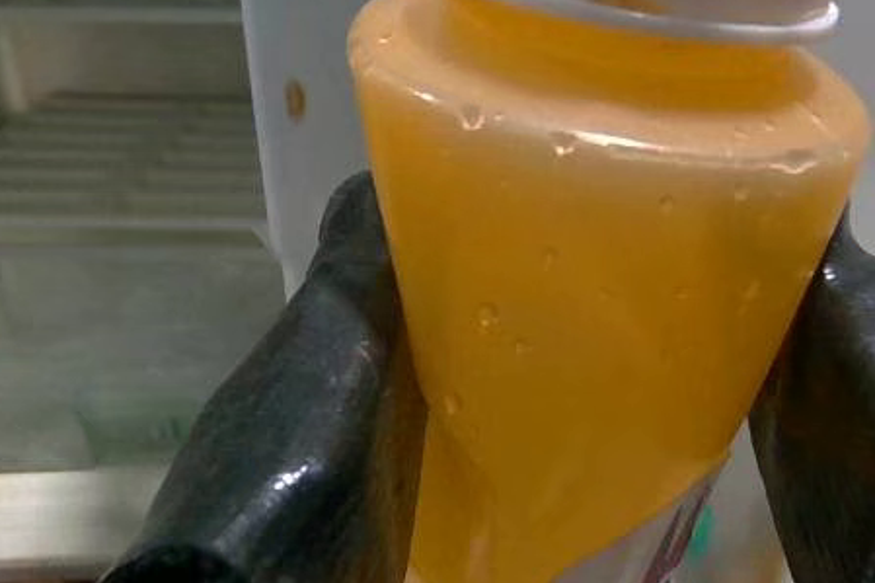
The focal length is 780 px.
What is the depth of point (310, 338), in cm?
6.2
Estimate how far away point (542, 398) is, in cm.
6.9
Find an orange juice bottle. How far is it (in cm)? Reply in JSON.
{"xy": [612, 149], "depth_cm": 5.7}
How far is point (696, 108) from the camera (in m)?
0.06
